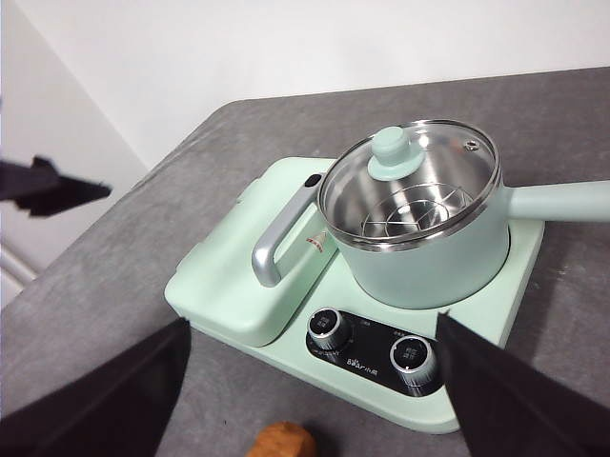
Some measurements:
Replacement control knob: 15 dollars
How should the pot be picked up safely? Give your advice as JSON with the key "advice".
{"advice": "Hold it by its long side handle, keep it level, and treat it as hot until checked."}

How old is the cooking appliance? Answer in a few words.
Can't tell from the photo.

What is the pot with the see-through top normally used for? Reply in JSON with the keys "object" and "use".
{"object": "pot", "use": "cooking food"}

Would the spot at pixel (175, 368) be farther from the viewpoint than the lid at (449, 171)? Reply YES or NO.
NO

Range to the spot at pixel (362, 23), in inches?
About 30.4 inches

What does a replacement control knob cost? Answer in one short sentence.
A replacement control knob costs 15 dollars.

